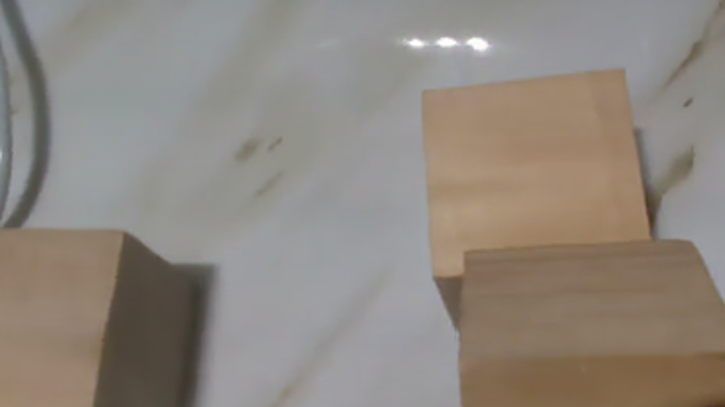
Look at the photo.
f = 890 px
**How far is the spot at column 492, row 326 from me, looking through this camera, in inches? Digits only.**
7.7

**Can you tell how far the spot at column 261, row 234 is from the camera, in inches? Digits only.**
12.6

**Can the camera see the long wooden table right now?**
Nope.

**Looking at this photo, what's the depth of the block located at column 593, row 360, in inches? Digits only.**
7.0

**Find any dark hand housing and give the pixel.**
Not in view.

